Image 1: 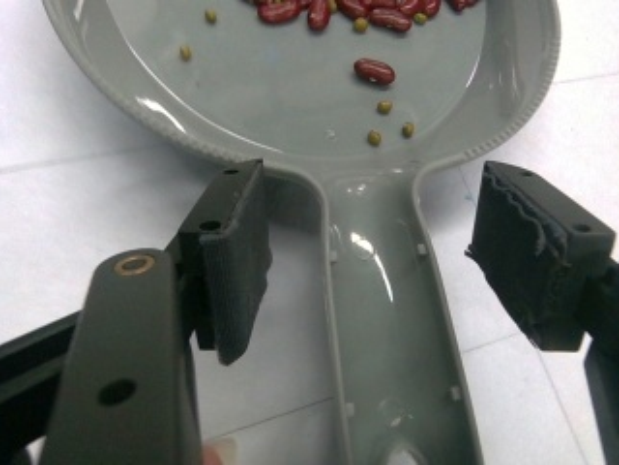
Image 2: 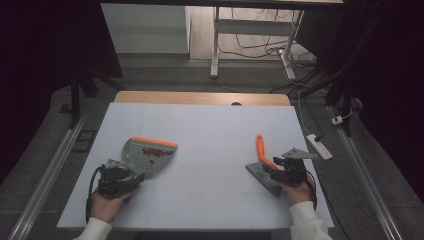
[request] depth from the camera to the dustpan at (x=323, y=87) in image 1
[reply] approx. 6.3 inches
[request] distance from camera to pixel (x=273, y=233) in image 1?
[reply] approx. 5.4 inches
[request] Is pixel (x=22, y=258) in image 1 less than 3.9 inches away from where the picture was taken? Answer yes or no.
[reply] no
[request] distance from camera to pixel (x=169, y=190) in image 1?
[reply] approx. 5.5 inches
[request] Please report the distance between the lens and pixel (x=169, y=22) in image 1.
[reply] approx. 6.5 inches
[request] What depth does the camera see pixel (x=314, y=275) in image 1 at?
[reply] approx. 5.2 inches
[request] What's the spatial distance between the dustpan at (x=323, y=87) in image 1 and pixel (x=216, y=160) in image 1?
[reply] approx. 2.2 inches
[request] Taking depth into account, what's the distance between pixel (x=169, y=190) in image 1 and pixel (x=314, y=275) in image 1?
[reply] approx. 2.1 inches
